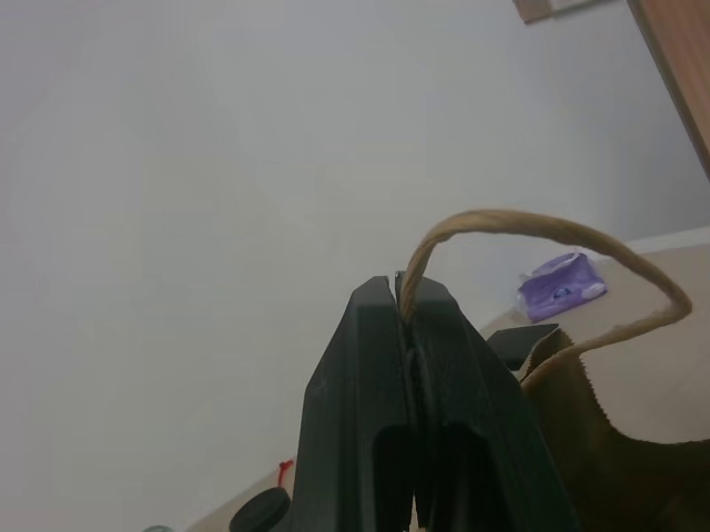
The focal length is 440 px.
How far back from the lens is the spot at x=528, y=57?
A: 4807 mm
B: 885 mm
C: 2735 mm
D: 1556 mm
B

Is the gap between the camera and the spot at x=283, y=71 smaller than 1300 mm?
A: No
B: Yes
B

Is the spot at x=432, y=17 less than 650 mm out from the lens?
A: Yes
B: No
B

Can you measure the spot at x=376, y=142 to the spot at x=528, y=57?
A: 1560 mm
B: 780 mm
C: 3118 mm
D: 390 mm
D

